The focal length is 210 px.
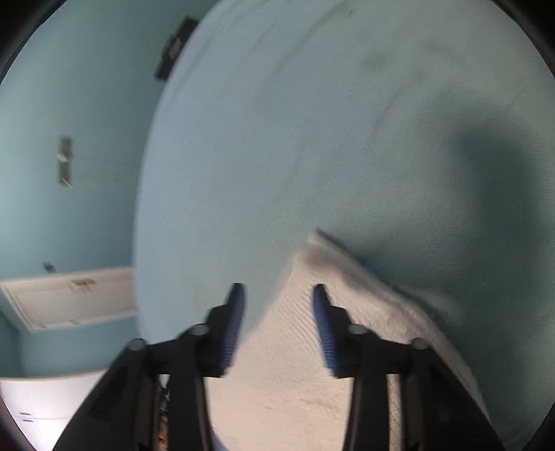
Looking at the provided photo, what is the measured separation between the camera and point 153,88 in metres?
0.944

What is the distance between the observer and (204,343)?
7.2cm

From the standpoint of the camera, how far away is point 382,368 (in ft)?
0.177

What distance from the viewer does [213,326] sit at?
8.1 cm

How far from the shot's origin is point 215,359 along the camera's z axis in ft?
0.219

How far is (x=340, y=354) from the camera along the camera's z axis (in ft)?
0.225

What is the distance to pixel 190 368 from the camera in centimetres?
5.6

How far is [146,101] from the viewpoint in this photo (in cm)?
96.1

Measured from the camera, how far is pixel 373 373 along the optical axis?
5.3 cm
